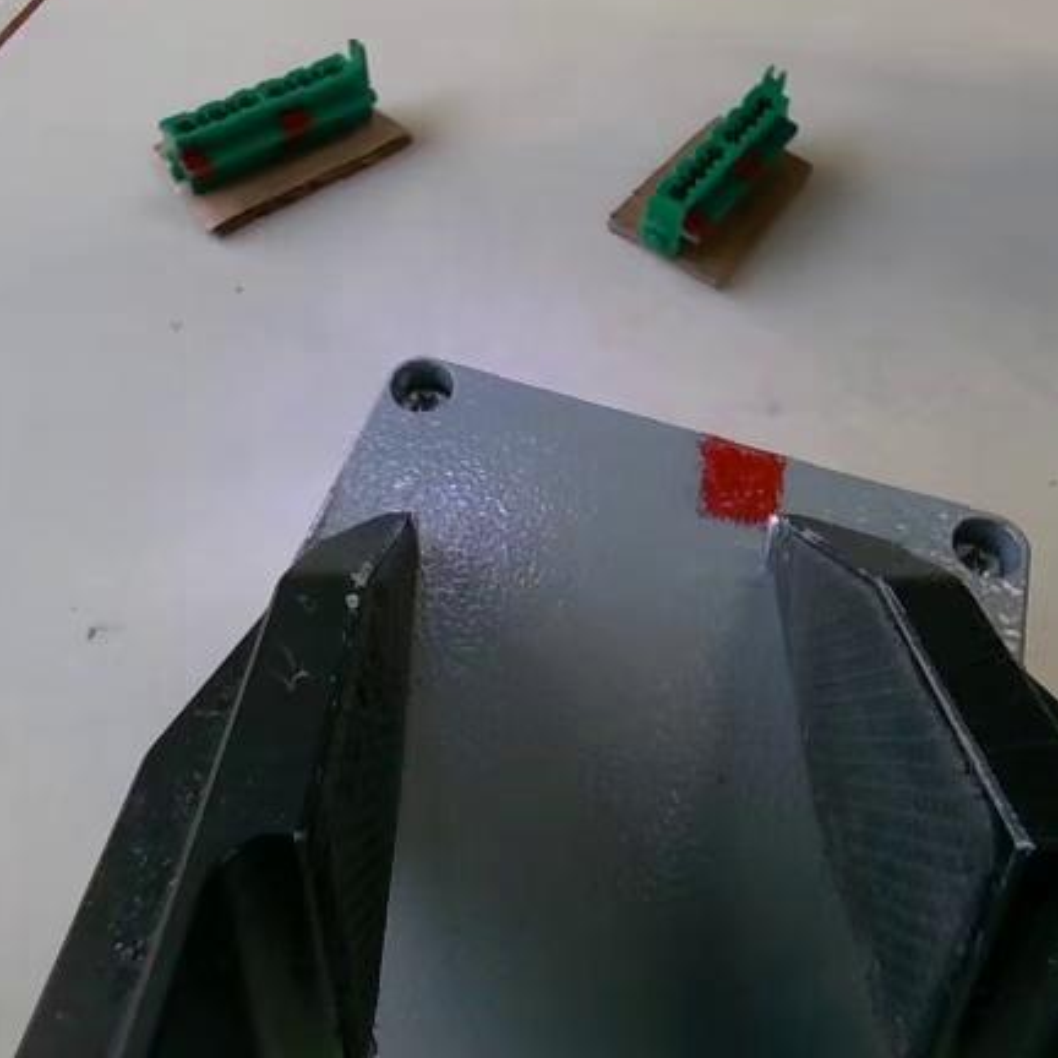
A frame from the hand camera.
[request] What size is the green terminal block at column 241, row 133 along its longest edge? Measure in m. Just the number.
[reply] 0.047
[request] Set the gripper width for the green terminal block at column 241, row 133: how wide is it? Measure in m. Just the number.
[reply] 0.015
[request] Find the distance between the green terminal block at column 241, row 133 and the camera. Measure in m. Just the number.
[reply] 0.201
